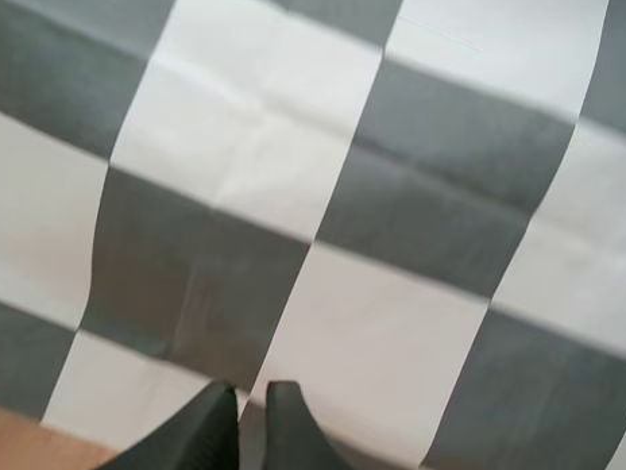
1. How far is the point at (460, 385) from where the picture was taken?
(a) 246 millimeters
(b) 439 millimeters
(b)
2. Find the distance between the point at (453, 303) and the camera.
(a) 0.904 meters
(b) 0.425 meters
(b)
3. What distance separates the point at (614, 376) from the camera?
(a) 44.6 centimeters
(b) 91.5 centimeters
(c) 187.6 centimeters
(a)
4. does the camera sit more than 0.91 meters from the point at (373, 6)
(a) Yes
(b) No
(b)
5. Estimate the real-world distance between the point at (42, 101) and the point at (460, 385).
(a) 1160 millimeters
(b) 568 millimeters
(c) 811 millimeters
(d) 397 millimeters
(d)
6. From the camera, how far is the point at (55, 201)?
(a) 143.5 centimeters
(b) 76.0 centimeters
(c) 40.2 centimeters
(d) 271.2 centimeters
(c)
